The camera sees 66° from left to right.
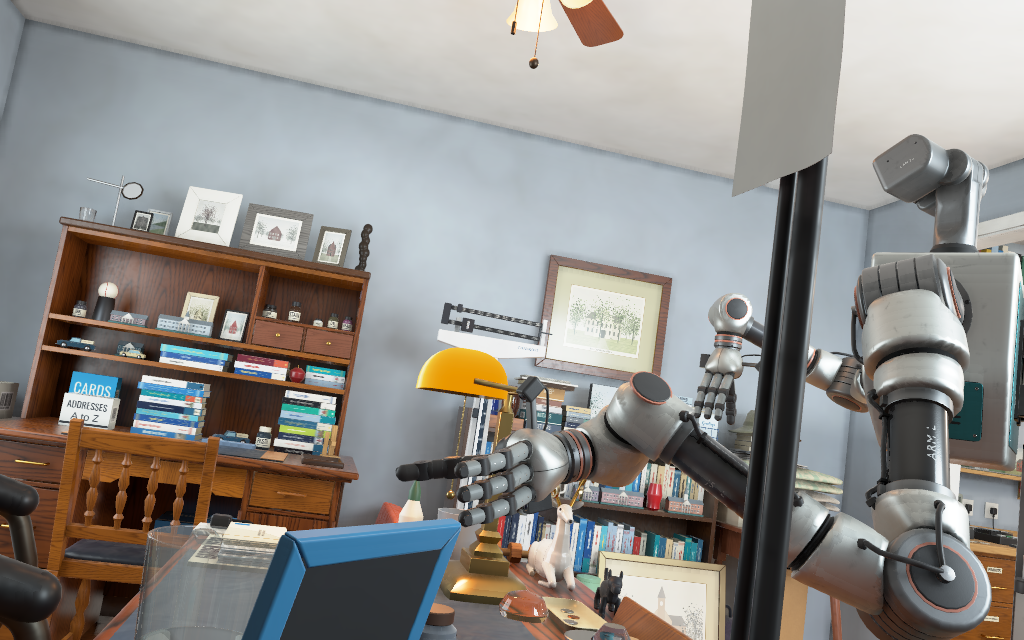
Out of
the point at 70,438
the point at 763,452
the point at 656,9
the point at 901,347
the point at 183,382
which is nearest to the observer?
the point at 763,452

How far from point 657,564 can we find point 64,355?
2686mm

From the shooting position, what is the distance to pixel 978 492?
4302mm

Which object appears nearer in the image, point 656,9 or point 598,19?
point 598,19

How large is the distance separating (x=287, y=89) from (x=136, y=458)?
1.825 meters

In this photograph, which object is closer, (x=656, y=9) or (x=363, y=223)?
(x=656, y=9)

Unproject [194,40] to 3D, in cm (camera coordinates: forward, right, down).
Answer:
(340.4, -135.9, -119.6)

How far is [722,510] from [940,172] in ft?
9.106

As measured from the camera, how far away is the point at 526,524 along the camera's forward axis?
346.7 cm

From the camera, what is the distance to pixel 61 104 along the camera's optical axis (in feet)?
11.285

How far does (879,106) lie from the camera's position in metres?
3.073

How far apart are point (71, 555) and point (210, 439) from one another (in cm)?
53.7

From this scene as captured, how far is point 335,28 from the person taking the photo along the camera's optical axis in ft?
10.159

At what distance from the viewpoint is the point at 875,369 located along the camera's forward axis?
974 millimetres

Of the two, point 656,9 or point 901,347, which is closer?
point 901,347

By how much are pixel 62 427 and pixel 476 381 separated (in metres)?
2.305

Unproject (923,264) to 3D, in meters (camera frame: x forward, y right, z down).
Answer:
(0.969, 0.501, -0.068)

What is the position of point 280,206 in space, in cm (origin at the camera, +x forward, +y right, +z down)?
(360.9, -105.1, -51.5)

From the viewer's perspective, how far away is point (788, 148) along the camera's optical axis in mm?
345

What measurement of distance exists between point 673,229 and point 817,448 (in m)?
1.357

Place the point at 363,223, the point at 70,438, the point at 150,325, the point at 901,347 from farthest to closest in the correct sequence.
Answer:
the point at 363,223 → the point at 150,325 → the point at 70,438 → the point at 901,347

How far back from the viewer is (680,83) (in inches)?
123.17

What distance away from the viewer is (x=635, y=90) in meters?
3.252
